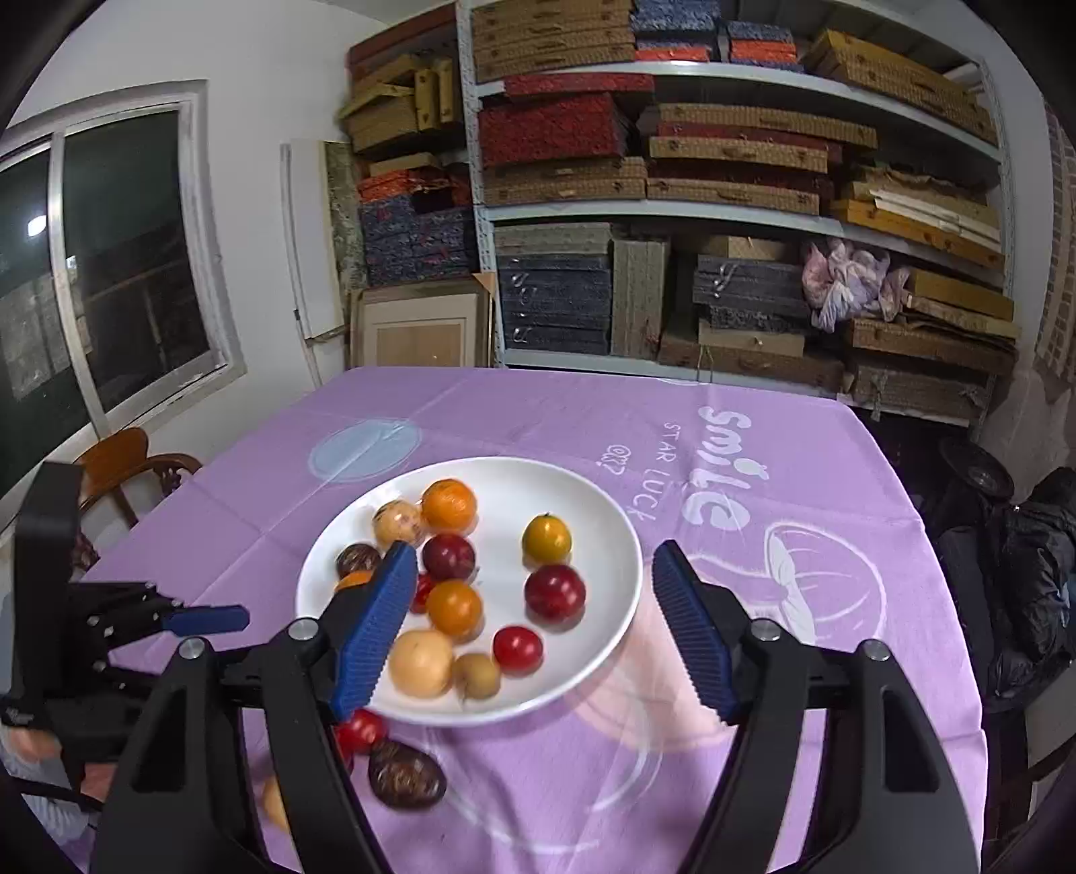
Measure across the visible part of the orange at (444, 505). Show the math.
True size ≈ 4.5 cm
Opposite edges: (421, 505), (476, 505)
Size in the image = 476 − 421 = 55 px
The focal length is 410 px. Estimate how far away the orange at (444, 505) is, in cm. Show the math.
Depth = focal length × true size / size in the image = 410 × 4.5 / 55 = 33.5 cm
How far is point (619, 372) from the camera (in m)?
1.368
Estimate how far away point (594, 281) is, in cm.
125.7
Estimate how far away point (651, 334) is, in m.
1.290
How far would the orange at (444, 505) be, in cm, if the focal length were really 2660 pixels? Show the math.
Depth = focal length × true size / size in the image = 2660 × 4.5 / 55 = 217.6 cm
